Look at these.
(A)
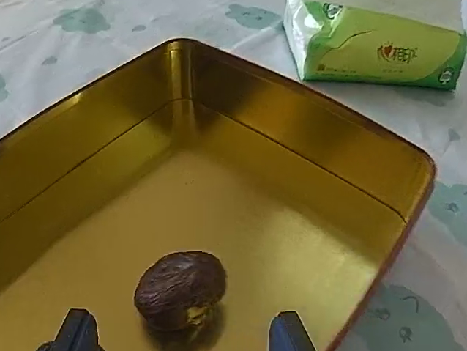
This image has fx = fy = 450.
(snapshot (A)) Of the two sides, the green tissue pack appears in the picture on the right.
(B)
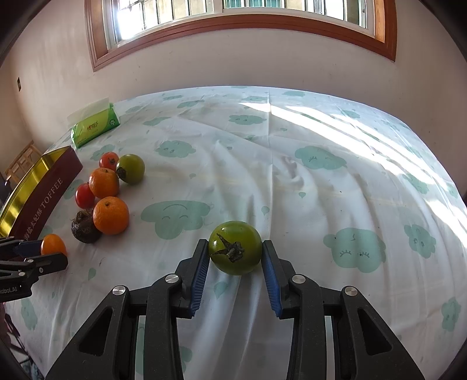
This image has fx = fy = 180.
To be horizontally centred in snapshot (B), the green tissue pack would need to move right.
